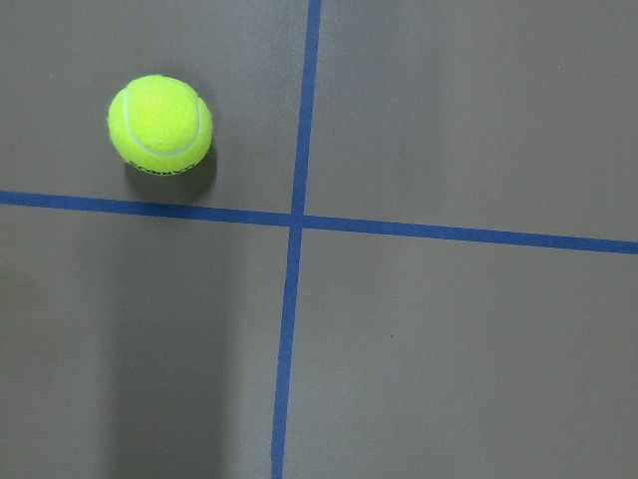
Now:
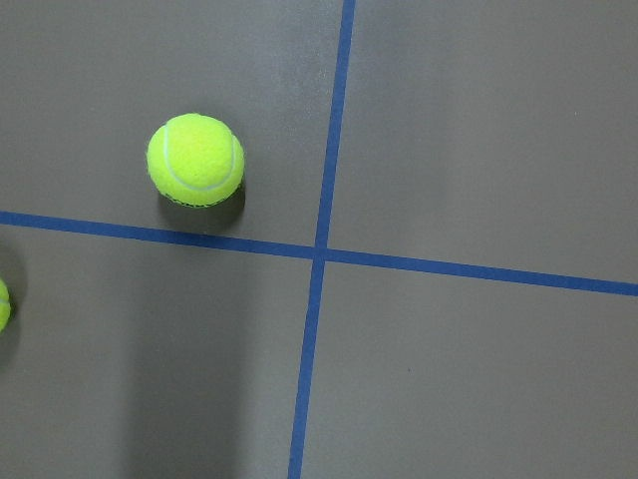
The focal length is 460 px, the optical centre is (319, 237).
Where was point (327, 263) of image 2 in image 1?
[305, 231]
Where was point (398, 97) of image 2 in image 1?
[373, 54]
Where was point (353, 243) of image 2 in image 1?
[331, 209]
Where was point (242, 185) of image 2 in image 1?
[212, 150]
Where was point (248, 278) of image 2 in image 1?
[223, 249]
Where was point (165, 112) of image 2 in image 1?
[129, 77]
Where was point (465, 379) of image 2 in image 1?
[449, 344]
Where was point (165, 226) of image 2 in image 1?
[134, 197]
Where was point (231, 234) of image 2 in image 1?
[203, 203]
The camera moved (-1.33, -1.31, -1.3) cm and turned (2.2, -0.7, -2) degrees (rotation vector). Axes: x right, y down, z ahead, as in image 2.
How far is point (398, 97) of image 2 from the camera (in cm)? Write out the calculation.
Match in image 1: (373, 54)
Lens distortion: small
Corrected for the turn = (373, 54) rotated by (-2.2, 0.7, 2) degrees = (384, 76)
Parallax in y = 76 - 97 = -21 px
Pixels from centre = 76 - 237 = -161 px
Depth = (focal length * move down - pixels from centre * move ahead) / parallax = (460 * (-1.31) - (-161) * (-1.3)) / (-21) = (-602.6 - 209.3) / (-21) = -811.9 / (-21) = 38.7 cm
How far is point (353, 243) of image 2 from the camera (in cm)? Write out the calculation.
Match in image 1: (331, 209)
Lens distortion: small
Corrected for the turn = (331, 209) rotated by (-2.2, 0.7, 2) degrees = (337, 227)
Parallax in x = 337 - 353 = -16 px
Pixels from centre = 337 - 319 = 18 px
Depth = (focal length * move right - pixels from centre * move ahead) / parallax = (460 * (-1.33) - 18 * (-1.3)) / (-16) = (-611.8 - (-23.4)) / (-16) = -588.4 / (-16) = 36.8 cm
